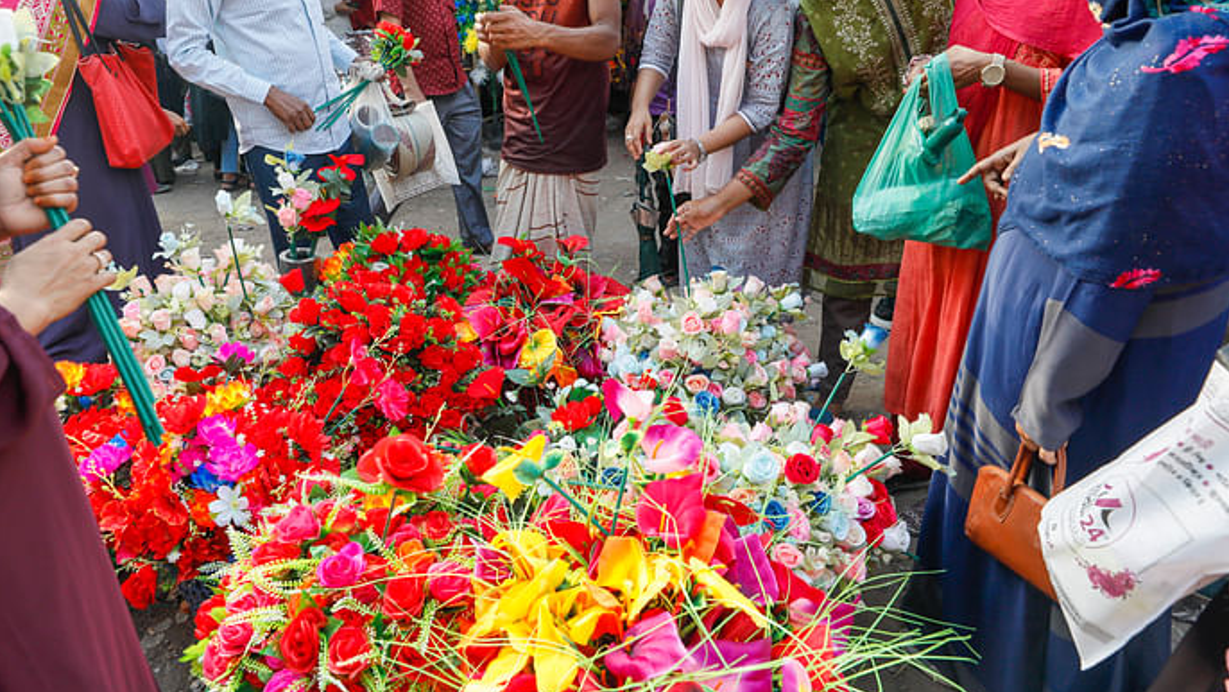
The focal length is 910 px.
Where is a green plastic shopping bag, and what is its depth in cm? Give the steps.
Location: (925, 173)
Edge pixels: (921, 241), (936, 56)
Span in pixels = sqrt((936 - 921)^2 + (241 - 56)^2) = 186 px
True span: about 33.8 cm
Depth = focal length * true span / span in pixels = 910 * 33.8 / 186 = 165.4 cm
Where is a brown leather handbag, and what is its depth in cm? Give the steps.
Location: (1013, 515)
Edge pixels: (1018, 445), (1018, 576)
Span in pixels = 576 - 445 = 131 px
True span: about 19.3 cm
Depth = focal length * true span / span in pixels = 910 * 19.3 / 131 = 134.1 cm
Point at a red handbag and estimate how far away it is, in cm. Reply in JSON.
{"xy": [119, 92], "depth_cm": 227.5}
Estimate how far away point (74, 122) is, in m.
2.27
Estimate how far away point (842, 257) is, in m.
2.12
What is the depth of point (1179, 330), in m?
1.28
